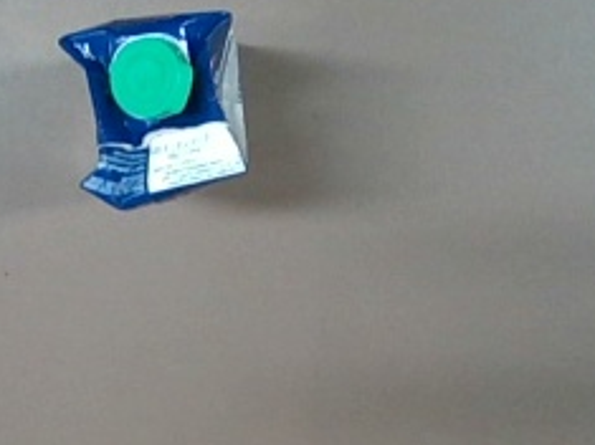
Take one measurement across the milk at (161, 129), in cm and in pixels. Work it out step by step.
Real size ≈ 7.0 cm
Edges: (144, 18), (172, 196)
Size in pixels = √((172 − 144)² + (196 − 18)²) = 180 px
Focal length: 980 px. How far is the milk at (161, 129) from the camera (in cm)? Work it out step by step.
Distance from the camera = focal length × real size ÷ size in pixels = 980 × 7.0 ÷ 180 = 38.1 cm
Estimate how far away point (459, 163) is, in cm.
57.4
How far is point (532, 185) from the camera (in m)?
0.574
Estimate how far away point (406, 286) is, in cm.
59.2
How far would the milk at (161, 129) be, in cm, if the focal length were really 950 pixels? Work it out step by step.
Distance from the camera = focal length × real size ÷ size in pixels = 950 × 7.0 ÷ 180 = 36.9 cm
